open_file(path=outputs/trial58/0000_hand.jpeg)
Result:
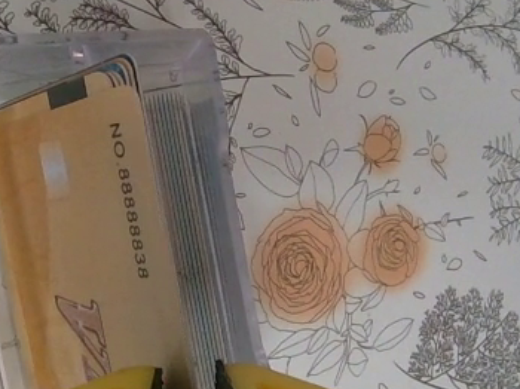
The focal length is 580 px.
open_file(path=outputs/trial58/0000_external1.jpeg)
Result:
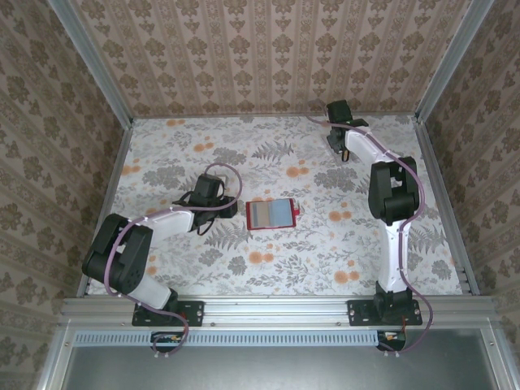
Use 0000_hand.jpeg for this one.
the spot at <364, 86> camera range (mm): 214
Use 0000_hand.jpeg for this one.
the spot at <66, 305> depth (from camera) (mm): 107
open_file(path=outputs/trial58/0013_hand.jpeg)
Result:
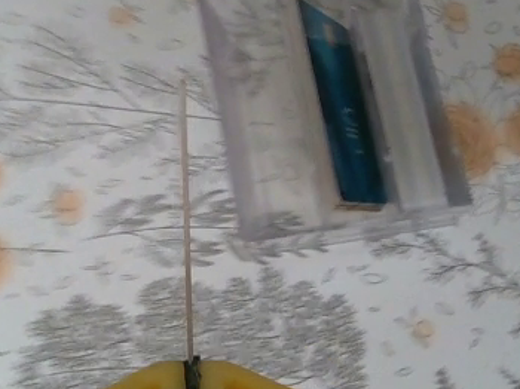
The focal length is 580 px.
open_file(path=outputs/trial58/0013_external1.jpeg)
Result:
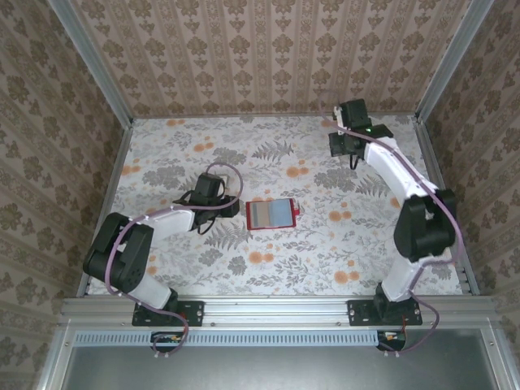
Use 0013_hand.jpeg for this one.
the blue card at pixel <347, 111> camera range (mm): 238
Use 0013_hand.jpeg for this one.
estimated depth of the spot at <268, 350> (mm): 268
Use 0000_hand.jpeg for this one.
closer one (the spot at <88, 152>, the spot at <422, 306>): spot at <88, 152>
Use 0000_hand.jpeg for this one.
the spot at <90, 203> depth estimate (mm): 95
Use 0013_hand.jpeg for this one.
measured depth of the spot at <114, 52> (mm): 280
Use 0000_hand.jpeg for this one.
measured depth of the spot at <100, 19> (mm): 159
